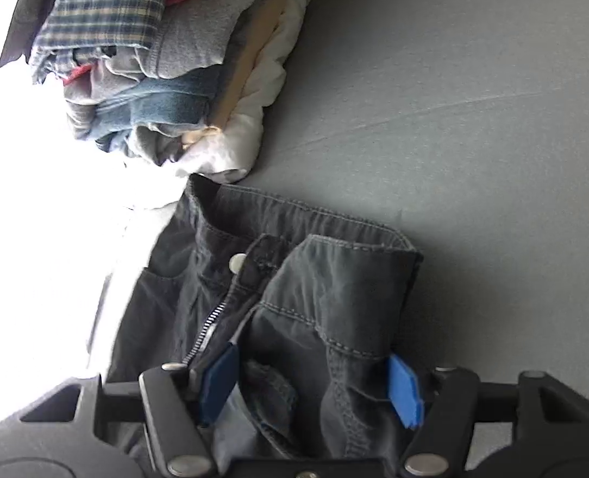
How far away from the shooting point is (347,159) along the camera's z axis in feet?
0.800

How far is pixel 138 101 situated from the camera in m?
0.312

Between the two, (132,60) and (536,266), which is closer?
(536,266)

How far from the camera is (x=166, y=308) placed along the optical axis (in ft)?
1.138

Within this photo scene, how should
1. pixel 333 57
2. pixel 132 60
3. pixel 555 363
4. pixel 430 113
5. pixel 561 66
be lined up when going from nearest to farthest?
pixel 555 363 < pixel 561 66 < pixel 430 113 < pixel 132 60 < pixel 333 57

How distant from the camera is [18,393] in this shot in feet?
1.904

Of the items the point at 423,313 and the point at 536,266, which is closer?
the point at 536,266

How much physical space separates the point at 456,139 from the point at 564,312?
0.100 m

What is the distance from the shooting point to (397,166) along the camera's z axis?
210 mm

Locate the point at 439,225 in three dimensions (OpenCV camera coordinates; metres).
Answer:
(0.066, -0.006, 0.177)

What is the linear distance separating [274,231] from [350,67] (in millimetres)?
132

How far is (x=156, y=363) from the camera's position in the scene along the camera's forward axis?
0.343 meters

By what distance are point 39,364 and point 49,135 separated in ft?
1.314

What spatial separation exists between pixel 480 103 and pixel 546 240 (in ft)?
0.262

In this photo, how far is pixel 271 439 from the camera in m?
0.172

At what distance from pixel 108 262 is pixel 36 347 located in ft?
0.694

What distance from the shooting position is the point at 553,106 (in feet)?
0.476

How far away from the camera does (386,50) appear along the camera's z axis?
248mm

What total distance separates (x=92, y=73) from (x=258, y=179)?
0.184m

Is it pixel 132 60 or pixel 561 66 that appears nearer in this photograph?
pixel 561 66

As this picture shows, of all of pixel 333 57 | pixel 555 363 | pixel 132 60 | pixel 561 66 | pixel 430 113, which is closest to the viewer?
pixel 555 363

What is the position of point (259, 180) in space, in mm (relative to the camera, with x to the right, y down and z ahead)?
(-28, -46, 317)

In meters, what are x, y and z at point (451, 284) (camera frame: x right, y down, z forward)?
(0.067, 0.019, 0.164)
